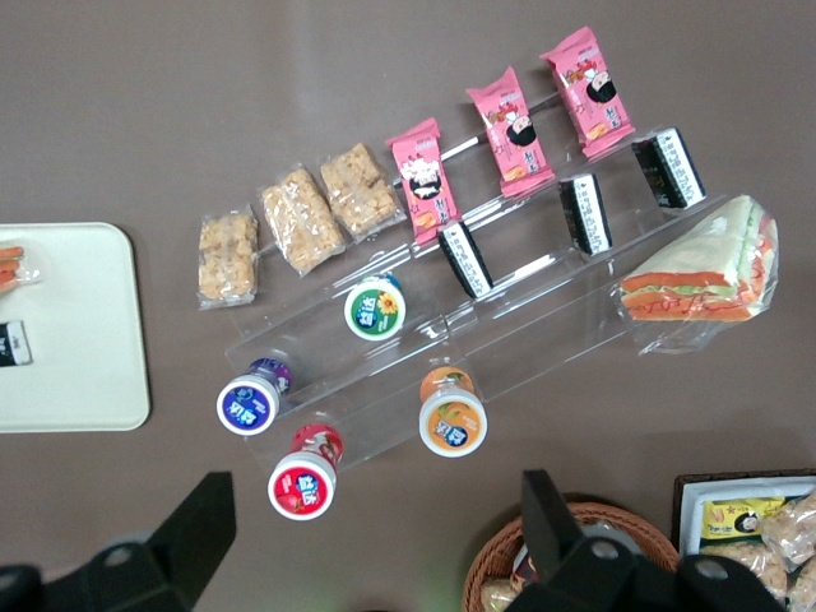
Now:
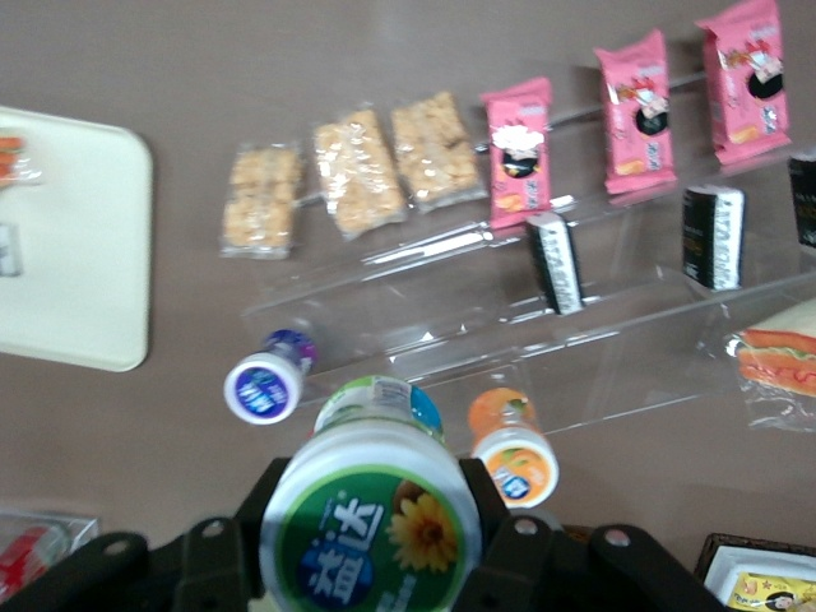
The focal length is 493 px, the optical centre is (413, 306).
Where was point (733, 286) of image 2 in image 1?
[606, 248]
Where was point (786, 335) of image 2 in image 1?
[648, 276]
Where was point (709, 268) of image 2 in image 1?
[585, 238]
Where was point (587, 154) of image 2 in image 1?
[485, 171]
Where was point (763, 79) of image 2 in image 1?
[597, 88]
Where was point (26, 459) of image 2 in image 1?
[56, 530]
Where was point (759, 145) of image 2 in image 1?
[612, 137]
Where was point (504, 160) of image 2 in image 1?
[413, 187]
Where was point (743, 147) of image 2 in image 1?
[600, 140]
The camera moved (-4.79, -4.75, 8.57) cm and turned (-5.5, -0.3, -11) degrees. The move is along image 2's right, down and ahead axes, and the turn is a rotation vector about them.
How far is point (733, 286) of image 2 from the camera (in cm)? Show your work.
Match in image 1: (606, 248)
Lens distortion: small
Without the rotation = (606, 248) rotated by (5.5, 0.3, 11) degrees = (624, 238)
Shift in x = 624 - 733 = -109 px
Pixels from centre = 624 - 413 = 211 px
Depth = (focal length * move right - pixels from centre * move ahead) / shift = (493 * (-4.79) - 211 * 8.57) / (-109) = (-2361.47 - 1808.27) / (-109) = -4169.74 / (-109) = 38.3 cm
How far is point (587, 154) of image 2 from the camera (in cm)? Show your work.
Match in image 1: (485, 171)
Lens distortion: small
Without the rotation = (485, 171) rotated by (5.5, 0.3, 11) degrees = (520, 136)
Shift in x = 520 - 587 = -67 px
Pixels from centre = 520 - 413 = 107 px
Depth = (focal length * move right - pixels from centre * move ahead) / shift = (493 * (-4.79) - 107 * 8.57) / (-67) = (-2361.47 - 916.99) / (-67) = -3278.46 / (-67) = 48.9 cm
